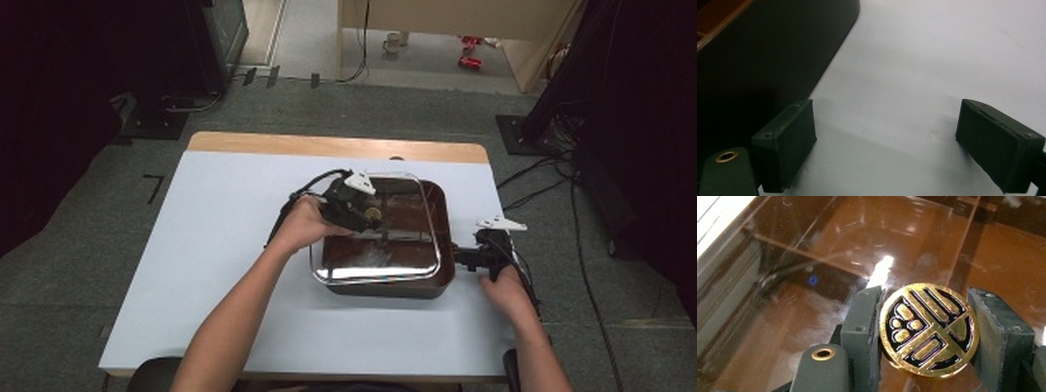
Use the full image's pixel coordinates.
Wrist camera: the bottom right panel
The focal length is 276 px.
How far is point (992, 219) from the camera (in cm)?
24.0
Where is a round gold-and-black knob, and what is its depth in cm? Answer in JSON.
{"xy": [930, 331], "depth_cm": 8.8}
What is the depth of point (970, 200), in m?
0.23
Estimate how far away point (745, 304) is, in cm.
18.5
